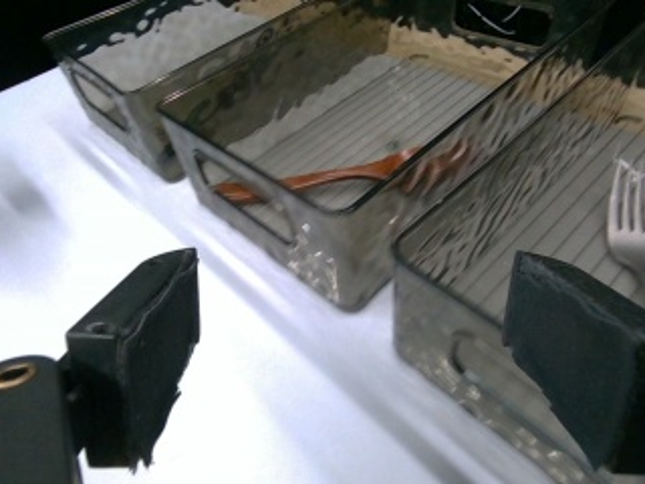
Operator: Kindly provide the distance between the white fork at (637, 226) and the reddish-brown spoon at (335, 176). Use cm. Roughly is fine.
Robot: 18 cm
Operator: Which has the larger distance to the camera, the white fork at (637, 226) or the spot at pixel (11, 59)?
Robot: the spot at pixel (11, 59)
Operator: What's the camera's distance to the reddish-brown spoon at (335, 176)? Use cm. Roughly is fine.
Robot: 30 cm
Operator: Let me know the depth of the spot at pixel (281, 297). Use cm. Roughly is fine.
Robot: 25 cm
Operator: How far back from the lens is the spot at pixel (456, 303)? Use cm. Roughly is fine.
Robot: 15 cm
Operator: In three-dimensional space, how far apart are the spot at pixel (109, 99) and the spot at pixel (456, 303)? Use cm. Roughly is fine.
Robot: 29 cm
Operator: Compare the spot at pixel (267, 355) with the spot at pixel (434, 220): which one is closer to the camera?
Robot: the spot at pixel (434, 220)
